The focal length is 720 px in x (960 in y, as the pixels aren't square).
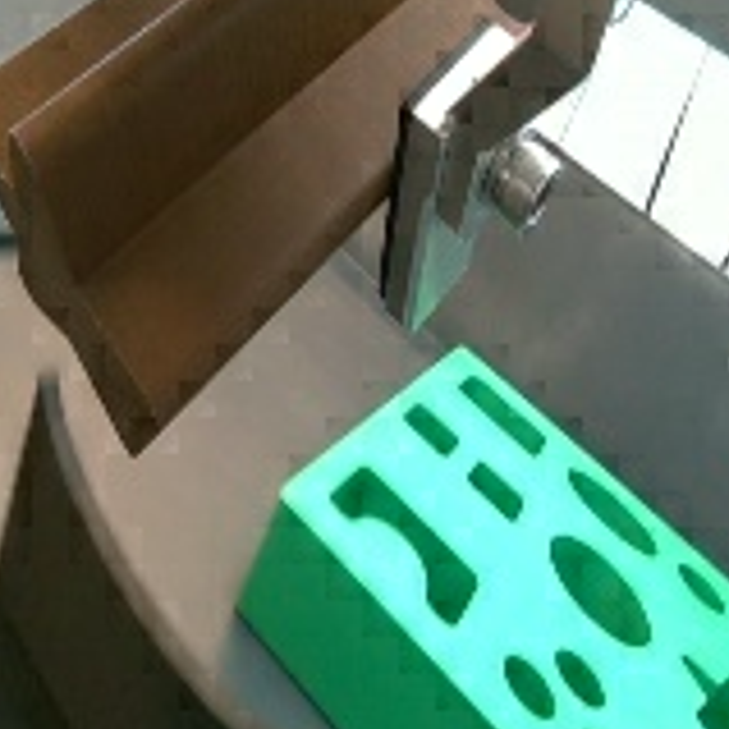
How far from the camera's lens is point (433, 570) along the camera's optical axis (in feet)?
1.057

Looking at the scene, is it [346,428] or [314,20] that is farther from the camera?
[346,428]

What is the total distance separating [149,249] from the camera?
0.109 meters

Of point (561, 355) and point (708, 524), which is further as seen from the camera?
point (561, 355)

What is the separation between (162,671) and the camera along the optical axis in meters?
0.197

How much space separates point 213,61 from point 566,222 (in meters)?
0.495

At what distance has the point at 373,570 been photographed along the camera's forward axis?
0.917 ft

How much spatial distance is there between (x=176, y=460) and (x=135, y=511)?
0.131 feet

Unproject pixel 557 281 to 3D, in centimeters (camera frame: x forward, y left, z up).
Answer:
(57.0, -14.6, 4.8)

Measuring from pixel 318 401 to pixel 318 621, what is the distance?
0.176 meters

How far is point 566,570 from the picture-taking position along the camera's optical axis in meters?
0.388

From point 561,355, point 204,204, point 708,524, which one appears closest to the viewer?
point 204,204

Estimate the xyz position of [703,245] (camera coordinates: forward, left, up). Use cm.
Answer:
(60.3, -26.9, 7.3)

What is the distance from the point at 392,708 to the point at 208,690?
0.333 feet

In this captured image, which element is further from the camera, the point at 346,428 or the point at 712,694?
the point at 346,428

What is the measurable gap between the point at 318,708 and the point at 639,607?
0.171m

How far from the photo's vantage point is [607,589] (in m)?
0.383

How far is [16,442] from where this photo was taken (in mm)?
296

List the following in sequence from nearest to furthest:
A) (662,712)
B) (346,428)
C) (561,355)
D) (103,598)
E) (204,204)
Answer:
(204,204) → (103,598) → (662,712) → (346,428) → (561,355)

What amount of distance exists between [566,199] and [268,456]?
309 mm

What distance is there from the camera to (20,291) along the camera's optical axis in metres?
0.365

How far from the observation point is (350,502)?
326mm

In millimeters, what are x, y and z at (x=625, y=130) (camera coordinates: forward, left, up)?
(634, -222, 151)
